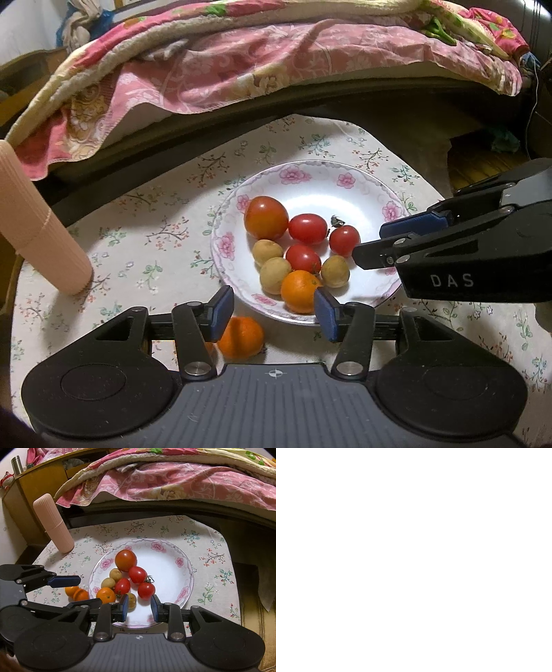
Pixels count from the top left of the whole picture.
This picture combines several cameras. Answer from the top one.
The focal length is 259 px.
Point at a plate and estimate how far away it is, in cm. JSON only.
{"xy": [310, 172], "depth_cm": 27.9}
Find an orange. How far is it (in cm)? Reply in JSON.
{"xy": [240, 338], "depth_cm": 16.9}
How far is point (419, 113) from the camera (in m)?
0.449
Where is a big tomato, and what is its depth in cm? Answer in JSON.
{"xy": [265, 217], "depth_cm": 22.4}
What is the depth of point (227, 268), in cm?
20.9
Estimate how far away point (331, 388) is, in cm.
5.0
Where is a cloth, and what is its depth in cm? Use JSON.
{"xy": [138, 241], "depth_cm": 27.3}
